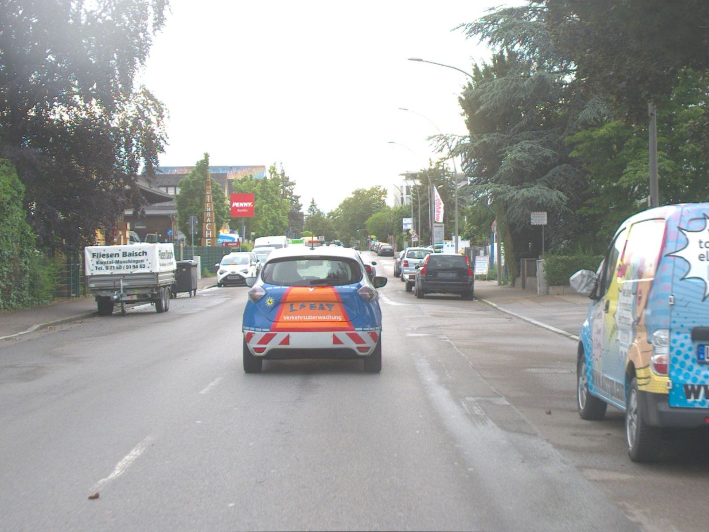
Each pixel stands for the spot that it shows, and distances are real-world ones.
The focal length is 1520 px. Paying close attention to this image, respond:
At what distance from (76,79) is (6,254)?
9.28 m

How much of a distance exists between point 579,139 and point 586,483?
128ft

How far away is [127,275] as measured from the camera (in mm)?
38491

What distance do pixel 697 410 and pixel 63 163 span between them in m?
39.6

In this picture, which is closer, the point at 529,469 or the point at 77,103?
the point at 529,469

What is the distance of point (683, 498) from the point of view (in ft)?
30.0

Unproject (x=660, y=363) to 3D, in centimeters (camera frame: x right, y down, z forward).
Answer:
(207, 65, 1028)

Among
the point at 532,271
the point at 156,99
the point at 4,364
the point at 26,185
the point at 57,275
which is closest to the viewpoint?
the point at 4,364

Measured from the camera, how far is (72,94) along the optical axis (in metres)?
44.5

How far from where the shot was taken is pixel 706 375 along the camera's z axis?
10.1 m

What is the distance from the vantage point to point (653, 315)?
1055 cm

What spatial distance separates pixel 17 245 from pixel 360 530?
3044cm

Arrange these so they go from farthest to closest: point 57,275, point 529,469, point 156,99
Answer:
point 156,99
point 57,275
point 529,469

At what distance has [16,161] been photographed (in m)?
38.5

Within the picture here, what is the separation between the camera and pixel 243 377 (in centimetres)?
1770

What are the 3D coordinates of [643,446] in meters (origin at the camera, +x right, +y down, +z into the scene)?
(2.07, 1.28, 10.90)

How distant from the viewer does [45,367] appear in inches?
786

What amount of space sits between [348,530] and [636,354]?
13.1 ft

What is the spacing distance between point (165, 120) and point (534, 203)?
38.8 ft

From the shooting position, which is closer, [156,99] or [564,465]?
[564,465]

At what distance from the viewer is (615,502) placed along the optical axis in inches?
358

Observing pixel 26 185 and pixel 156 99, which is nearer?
pixel 26 185

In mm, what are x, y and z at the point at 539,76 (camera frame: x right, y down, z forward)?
(5836, -5940, 47787)
